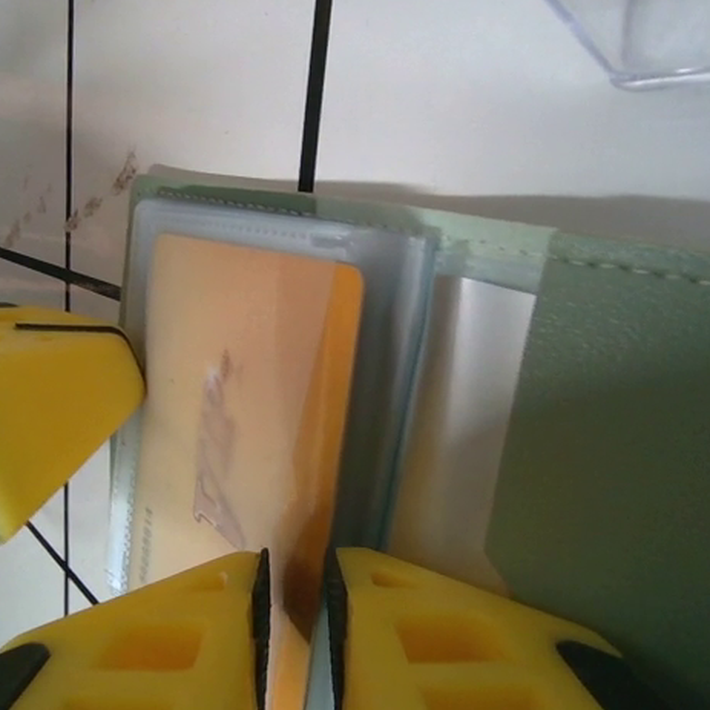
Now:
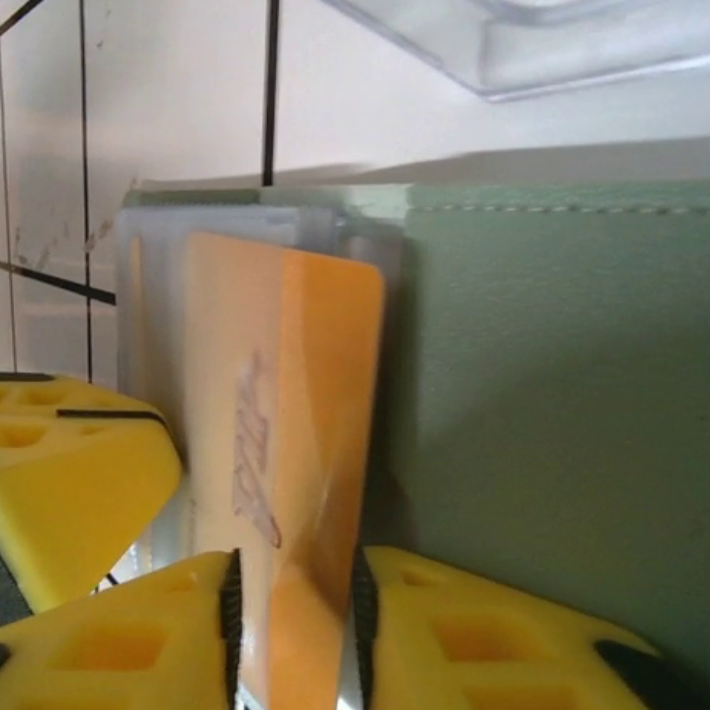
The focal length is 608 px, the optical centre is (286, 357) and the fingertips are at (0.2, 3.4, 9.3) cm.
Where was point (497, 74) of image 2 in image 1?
[647, 49]
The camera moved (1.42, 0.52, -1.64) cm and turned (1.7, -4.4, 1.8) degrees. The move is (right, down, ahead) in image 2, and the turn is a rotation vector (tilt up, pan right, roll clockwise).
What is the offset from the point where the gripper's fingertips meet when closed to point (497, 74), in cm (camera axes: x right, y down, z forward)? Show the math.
Match in image 1: (647, 49)
Lens distortion: small
Corrected for the turn = (647, 49) rotated by (-1.7, 4.4, -1.8) degrees = (697, 45)
Shift in x = 697 − 497 = 200 px
Pixels from centre = 697 − 286 = 411 px
Depth = (focal length × move right − pixels from centre × move ahead) ÷ shift = (608 × 1.42 − 411 × (-1.64)) ÷ 200 = (863.36 − (-674.04)) ÷ 200 = 1537.4 ÷ 200 = 7.7 cm
Right of the camera = (x − centre x) × depth ÷ focal length = (497 − 286) × 7.7 ÷ 608 = 2.7 cm
Down from the camera = (y − centre y) × depth ÷ focal length = (74 − 357) × 7.7 ÷ 608 = -3.6 cm
Offset = (right, down, depth) − fingertips = (2.7, -3.6, 7.7) − (0.2, 3.4, 9.3) = (2.5, -7.0, -1.6) cm
Between the fingers? no
